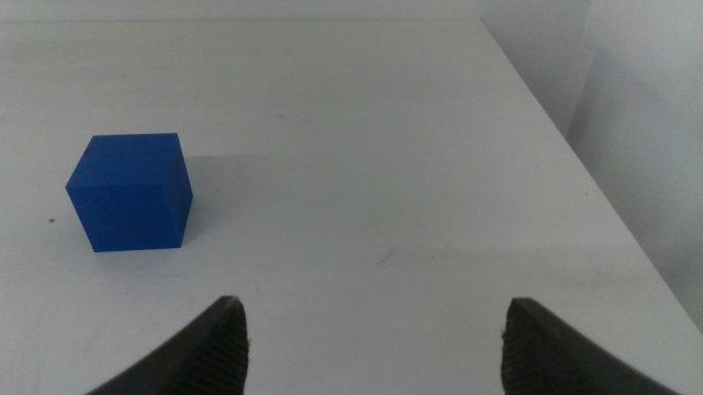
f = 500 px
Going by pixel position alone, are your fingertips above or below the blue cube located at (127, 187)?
Below.
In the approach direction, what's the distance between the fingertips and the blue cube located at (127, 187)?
156 millimetres.
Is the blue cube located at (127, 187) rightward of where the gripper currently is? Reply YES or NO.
NO.
